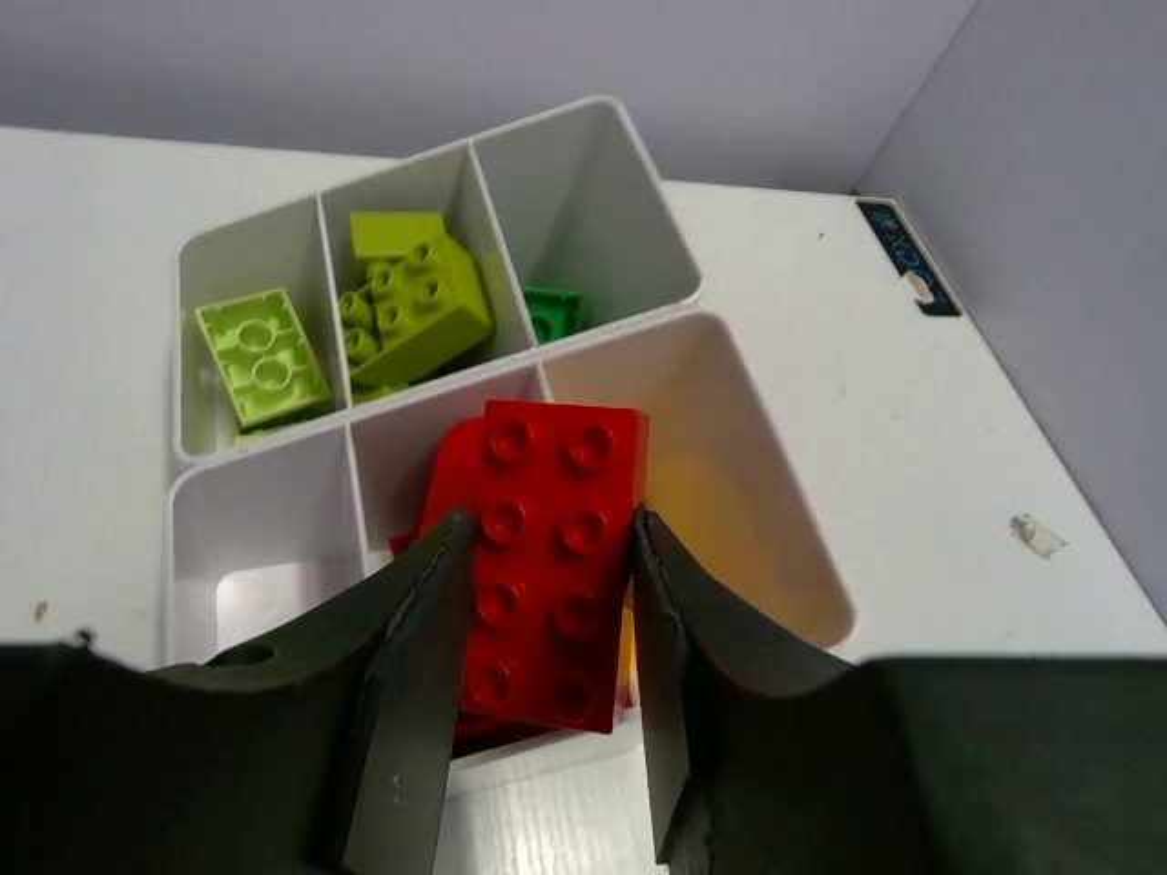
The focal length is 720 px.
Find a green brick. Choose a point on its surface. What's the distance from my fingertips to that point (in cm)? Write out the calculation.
Where the fingertips would meet: pixel (553, 528), depth ≈ 14.9 cm
Green brick: pixel (274, 378), depth ≈ 25.7 cm
Forward = object depth - fingertip depth = 25.7 - 14.9 = 10.8 cm
Right of the fingertips ≈ -10.6 cm
Down from the fingertips ≈ -4.2 cm
Straight-line distance = √(forward² + right² + down²) = √(10.8² + (-10.6)² + (-4.2)²) = 15.7 cm
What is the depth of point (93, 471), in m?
0.26
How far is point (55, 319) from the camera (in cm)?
29.2
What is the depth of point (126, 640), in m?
0.23
